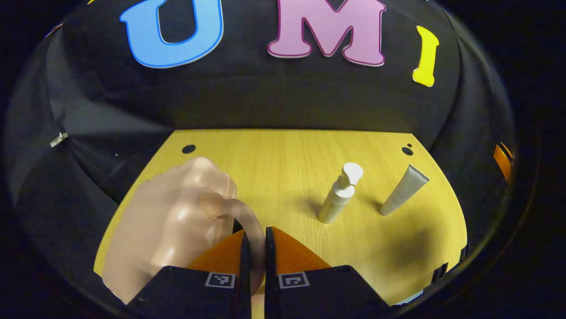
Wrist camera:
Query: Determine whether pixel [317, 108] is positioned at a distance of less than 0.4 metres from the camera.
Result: nope
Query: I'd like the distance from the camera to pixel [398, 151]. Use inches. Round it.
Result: 22
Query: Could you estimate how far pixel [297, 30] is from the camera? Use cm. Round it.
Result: 32
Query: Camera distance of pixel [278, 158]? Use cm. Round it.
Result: 54
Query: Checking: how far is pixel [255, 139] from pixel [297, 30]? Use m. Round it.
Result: 0.44
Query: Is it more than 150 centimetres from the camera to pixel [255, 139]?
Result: nope
